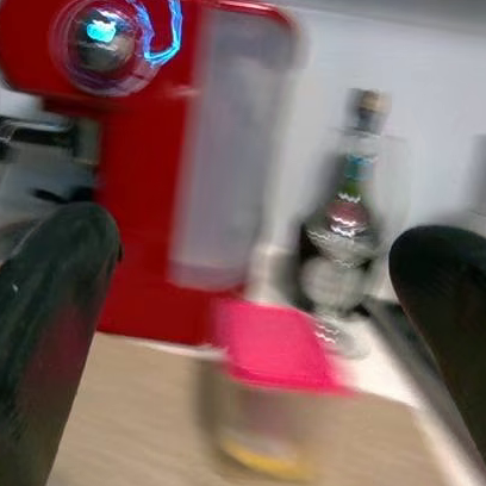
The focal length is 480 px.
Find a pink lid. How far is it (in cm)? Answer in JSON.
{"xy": [274, 350], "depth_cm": 26.8}
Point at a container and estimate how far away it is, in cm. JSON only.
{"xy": [276, 384], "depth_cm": 24.0}
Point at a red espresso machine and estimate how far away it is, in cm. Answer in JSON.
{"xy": [163, 80], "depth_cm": 36.6}
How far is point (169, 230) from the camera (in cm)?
38.9
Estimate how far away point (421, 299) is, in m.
0.091
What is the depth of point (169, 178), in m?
0.381
